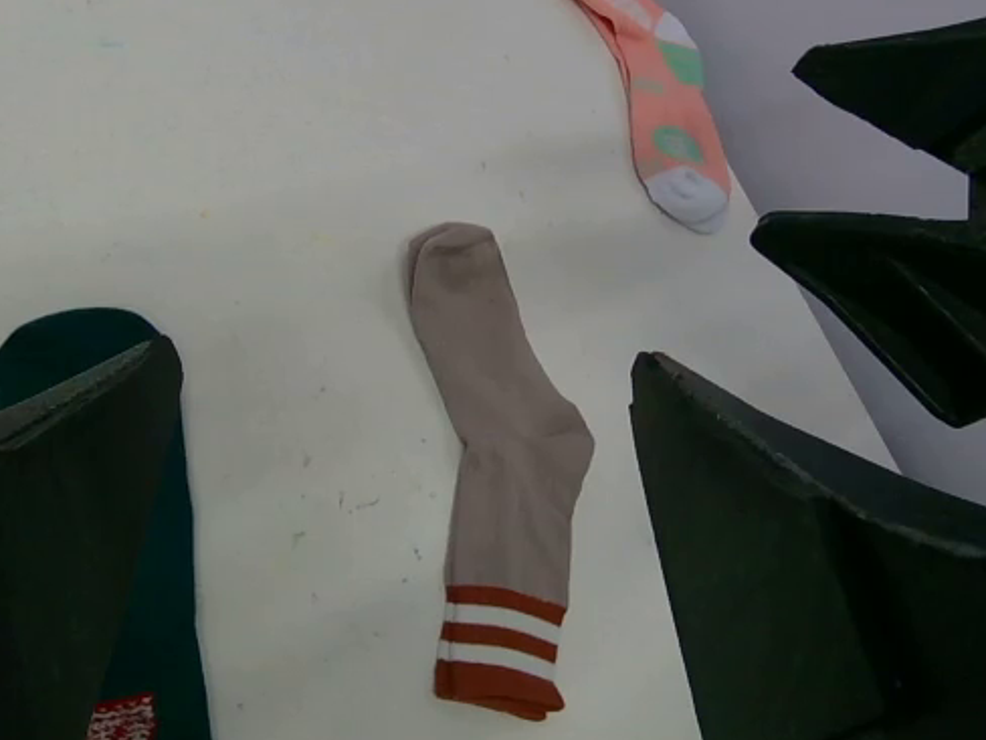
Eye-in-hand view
[request] With fake shallow focus locked on the nearest part of the scene, which of the brown sock seen at (528, 443) or the dark green knitted sock seen at (150, 706) would look softer?
[reply] the brown sock
[request] If the dark green knitted sock seen at (150, 706) rolls and bumps the brown sock seen at (528, 443), does the brown sock seen at (528, 443) get pushed left or right as the camera sees it?
[reply] right
[request] Which would survive longer if the image were gradually cropped from the left: the brown sock seen at (528, 443) or the dark green knitted sock seen at (150, 706)?
[reply] the brown sock
[request] If a loop walks image rows from top to bottom, which of the dark green knitted sock seen at (150, 706) or the brown sock seen at (528, 443) does it hit last?
[reply] the dark green knitted sock
